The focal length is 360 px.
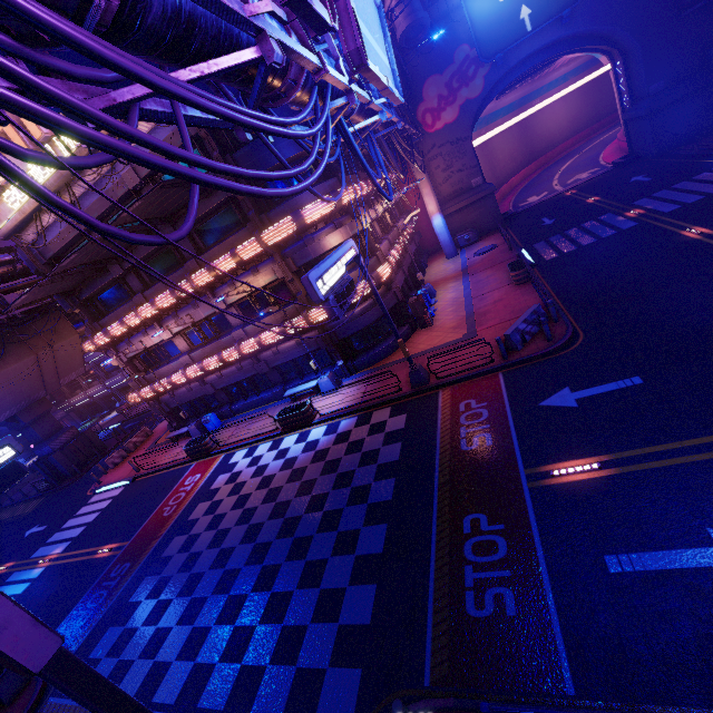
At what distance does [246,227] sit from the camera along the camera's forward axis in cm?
1883

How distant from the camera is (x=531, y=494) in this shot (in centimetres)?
942

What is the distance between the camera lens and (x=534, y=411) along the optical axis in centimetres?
1194

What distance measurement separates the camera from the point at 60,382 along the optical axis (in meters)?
35.3

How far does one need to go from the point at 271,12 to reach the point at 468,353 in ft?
47.9

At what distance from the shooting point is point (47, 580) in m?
18.6

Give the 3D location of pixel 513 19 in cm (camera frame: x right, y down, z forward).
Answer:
(1223, -2634, 2786)

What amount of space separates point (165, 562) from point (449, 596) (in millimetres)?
12487

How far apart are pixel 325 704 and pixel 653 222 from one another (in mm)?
25861

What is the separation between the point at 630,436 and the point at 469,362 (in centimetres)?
677

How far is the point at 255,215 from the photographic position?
59.4 feet

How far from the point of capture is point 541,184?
44844mm

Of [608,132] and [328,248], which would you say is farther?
[608,132]

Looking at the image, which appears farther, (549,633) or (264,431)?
(264,431)

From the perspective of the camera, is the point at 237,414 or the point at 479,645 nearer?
the point at 479,645

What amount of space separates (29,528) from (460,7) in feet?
174

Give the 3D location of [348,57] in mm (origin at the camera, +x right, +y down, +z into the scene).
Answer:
(-173, -6191, 7379)

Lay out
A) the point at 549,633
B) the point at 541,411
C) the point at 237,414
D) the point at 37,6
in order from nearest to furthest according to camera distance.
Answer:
the point at 37,6 < the point at 549,633 < the point at 541,411 < the point at 237,414

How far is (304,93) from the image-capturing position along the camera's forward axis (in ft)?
27.2

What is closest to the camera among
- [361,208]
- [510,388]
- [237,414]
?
[510,388]

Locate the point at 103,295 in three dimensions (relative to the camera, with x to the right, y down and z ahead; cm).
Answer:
(-1721, -412, 2420)

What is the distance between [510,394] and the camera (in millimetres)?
13250

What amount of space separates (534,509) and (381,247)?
18.2 metres
